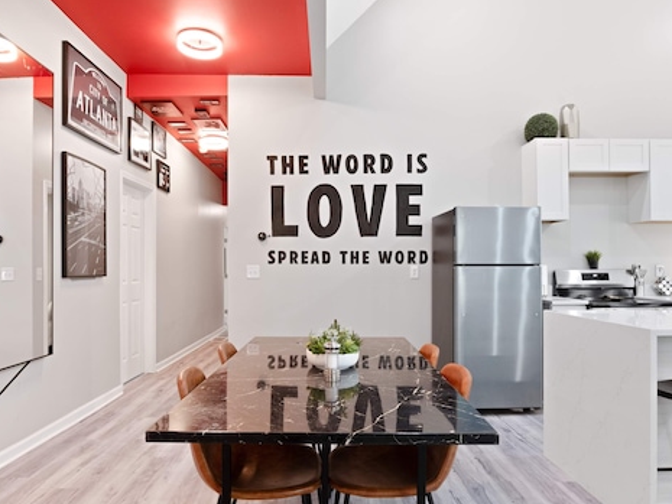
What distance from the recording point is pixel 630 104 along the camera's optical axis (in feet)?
14.6

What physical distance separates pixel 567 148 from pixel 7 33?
13.9ft

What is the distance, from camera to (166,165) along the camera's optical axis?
5.45m

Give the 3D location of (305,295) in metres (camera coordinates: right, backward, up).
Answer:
(-0.29, -4.36, -0.41)

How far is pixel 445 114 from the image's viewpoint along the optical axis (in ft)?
14.5

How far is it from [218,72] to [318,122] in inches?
40.2

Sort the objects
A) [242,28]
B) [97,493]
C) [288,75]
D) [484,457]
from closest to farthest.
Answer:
1. [97,493]
2. [484,457]
3. [242,28]
4. [288,75]

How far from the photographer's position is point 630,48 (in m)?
4.46

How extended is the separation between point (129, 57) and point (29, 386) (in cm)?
273

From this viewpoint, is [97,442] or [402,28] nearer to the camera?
[97,442]

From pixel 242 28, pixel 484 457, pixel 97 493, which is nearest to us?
pixel 97 493

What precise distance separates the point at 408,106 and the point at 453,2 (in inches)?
43.1

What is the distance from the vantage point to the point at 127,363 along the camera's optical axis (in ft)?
15.5

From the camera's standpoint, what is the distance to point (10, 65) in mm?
2666

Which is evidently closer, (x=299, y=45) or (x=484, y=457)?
(x=484, y=457)

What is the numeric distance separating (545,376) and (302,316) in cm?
220

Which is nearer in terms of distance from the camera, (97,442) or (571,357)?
(571,357)

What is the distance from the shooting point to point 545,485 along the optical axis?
249cm

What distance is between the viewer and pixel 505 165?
173 inches

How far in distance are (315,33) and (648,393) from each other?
269 centimetres

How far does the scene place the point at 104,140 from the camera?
380 centimetres

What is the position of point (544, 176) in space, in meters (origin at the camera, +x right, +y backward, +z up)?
(1.83, -4.08, 0.66)

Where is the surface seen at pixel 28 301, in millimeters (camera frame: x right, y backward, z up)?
(-1913, -2856, -304)
